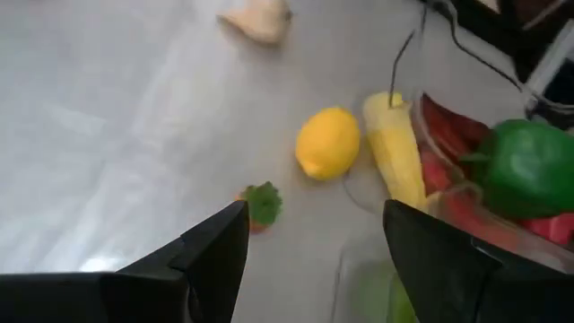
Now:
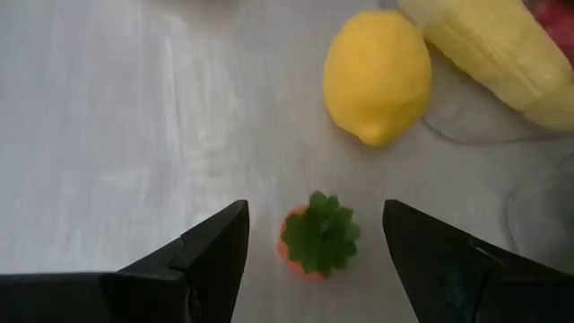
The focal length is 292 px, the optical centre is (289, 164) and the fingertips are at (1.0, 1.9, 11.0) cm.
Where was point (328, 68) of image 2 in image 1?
[304, 127]
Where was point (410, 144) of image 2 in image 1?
[330, 189]
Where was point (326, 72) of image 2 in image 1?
[303, 129]
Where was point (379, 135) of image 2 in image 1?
[314, 172]
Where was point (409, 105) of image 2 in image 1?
[336, 165]
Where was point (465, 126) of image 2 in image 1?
[362, 194]
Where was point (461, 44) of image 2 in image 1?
[380, 151]
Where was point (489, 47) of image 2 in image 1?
[391, 159]
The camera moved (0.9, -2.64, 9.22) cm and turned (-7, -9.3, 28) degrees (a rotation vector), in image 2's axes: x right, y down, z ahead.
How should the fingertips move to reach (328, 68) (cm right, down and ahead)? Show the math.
In image 1: (304, 127)
Lens distortion: small
Corrected for the turn = (304, 127) rotated by (7, 9.3, -28) degrees = (322, 76)
Disparity in y = 76 - 68 = 8 px, too small to triangulate
Depth by eye ≈ 13.4 cm
Right of the camera = (x - centre x) × depth / focal length = (328 - 289) × 13.4 / 292 = 1.8 cm
Down from the camera = (y - centre y) × depth / focal length = (68 - 164) × 13.4 / 292 = -4.4 cm
From the fingertips = (right, down, depth) - fingertips = (1.8, -4.4, 13.4) - (1.0, 1.9, 11.0) = (0.8, -6.3, 2.4) cm
Between the fingers? no
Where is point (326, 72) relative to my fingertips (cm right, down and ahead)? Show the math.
In image 1: (303, 129)
Lens distortion: small
Corrected for the turn = (303, 129) rotated by (7, 9.3, -28) degrees = (323, 78)
Disparity in y = 78 - 72 = 6 px, too small to triangulate
Depth by eye ≈ 13.5 cm
Right of the camera = (x - centre x) × depth / focal length = (326 - 289) × 13.5 / 292 = 1.7 cm
Down from the camera = (y - centre y) × depth / focal length = (72 - 164) × 13.5 / 292 = -4.3 cm
From the fingertips = (right, down, depth) - fingertips = (1.7, -4.3, 13.5) - (1.0, 1.9, 11.0) = (0.7, -6.2, 2.5) cm
Between the fingers? no
